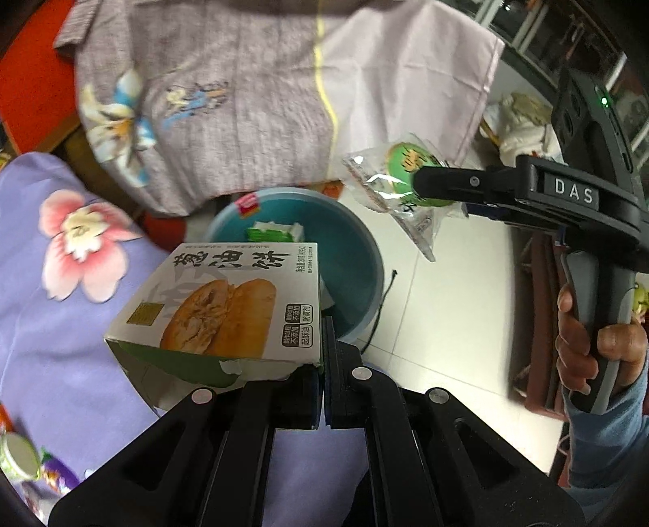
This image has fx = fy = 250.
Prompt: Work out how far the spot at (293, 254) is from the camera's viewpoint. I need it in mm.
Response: Roughly 144 millimetres from the viewpoint.

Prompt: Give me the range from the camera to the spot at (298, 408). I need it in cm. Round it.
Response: Roughly 7 centimetres from the viewpoint.

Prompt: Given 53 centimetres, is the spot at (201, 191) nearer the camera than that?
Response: Yes.

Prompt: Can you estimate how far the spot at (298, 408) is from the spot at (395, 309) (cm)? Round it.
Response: Approximately 77 centimetres.

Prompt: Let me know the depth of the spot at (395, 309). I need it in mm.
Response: About 787 millimetres from the camera.

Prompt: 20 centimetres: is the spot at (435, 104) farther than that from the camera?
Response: Yes.

